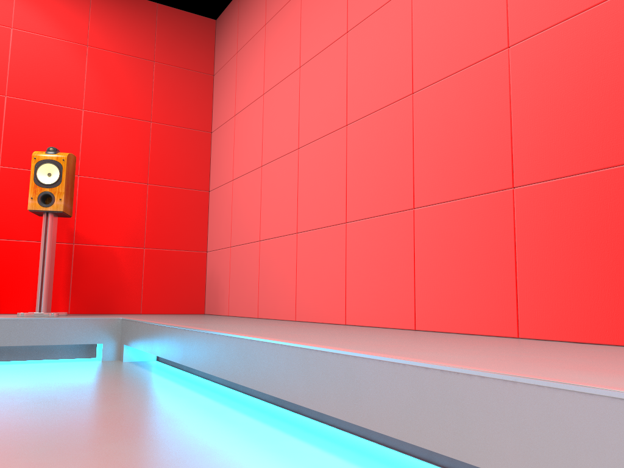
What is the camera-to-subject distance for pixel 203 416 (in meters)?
1.69

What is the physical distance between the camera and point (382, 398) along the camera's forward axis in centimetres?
109

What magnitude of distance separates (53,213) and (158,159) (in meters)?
1.07

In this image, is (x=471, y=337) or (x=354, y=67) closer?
(x=471, y=337)

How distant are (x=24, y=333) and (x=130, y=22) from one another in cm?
255

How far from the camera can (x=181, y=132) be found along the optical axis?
14.3 feet

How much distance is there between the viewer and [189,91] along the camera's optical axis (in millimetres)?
4446

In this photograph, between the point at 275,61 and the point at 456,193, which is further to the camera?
the point at 275,61

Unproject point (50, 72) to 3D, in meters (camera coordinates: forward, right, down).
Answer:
(3.91, -1.90, -1.17)

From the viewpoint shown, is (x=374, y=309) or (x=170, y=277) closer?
(x=374, y=309)

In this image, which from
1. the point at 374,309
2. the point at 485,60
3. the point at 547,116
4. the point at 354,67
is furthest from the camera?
the point at 354,67

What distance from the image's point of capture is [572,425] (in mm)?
734

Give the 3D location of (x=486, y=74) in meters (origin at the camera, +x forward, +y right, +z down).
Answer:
(1.97, 0.63, -0.58)

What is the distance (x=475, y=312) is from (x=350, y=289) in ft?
2.59

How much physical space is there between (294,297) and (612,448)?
96.2 inches

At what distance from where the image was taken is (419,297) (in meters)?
2.18

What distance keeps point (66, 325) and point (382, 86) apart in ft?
7.17

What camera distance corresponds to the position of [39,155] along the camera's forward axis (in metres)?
3.34

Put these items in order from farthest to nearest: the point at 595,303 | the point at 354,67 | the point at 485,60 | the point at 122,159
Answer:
1. the point at 122,159
2. the point at 354,67
3. the point at 485,60
4. the point at 595,303

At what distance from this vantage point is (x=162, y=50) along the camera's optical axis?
436 centimetres

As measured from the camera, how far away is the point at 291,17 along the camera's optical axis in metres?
3.38

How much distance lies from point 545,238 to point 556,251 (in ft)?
0.18

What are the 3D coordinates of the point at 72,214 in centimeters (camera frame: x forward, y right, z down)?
(390, -172, -14)
